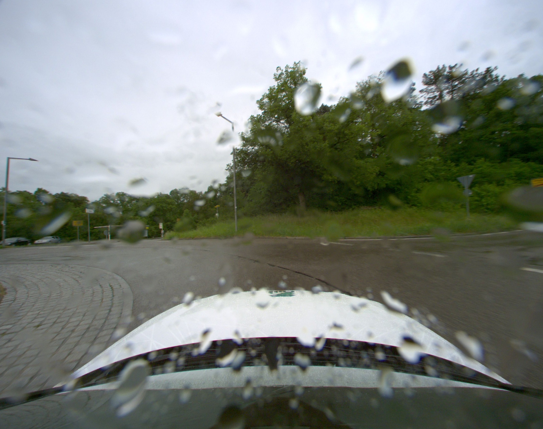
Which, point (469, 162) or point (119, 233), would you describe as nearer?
point (469, 162)

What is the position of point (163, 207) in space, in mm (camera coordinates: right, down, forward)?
(-38071, -2018, 69474)

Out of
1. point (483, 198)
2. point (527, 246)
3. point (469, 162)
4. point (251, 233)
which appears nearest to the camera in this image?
point (527, 246)

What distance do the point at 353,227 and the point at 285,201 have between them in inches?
583

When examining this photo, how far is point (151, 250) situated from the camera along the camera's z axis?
10.3 metres

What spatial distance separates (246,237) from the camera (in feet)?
43.6

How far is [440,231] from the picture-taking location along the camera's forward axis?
983 centimetres

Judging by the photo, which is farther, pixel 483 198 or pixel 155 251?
pixel 483 198

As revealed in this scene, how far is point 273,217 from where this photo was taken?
16.2 metres

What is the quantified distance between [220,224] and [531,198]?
28.4 m

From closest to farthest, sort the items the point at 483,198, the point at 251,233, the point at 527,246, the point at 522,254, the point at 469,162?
the point at 522,254, the point at 527,246, the point at 251,233, the point at 483,198, the point at 469,162

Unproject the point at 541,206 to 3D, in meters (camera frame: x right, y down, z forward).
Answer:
(24.40, -0.65, 18.65)

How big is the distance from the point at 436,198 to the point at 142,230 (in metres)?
51.3

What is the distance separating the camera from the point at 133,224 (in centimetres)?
5033

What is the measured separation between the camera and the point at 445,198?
712 inches

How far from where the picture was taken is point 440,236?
30.6 feet

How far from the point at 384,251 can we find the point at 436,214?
42.0 feet

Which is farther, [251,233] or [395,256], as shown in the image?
[251,233]

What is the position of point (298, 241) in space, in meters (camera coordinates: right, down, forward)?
(1.12, 1.38, 9.98)

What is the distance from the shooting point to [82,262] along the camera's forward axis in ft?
25.7

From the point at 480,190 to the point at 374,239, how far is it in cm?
1505

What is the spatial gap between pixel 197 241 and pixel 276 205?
13.2m

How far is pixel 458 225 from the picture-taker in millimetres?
10076
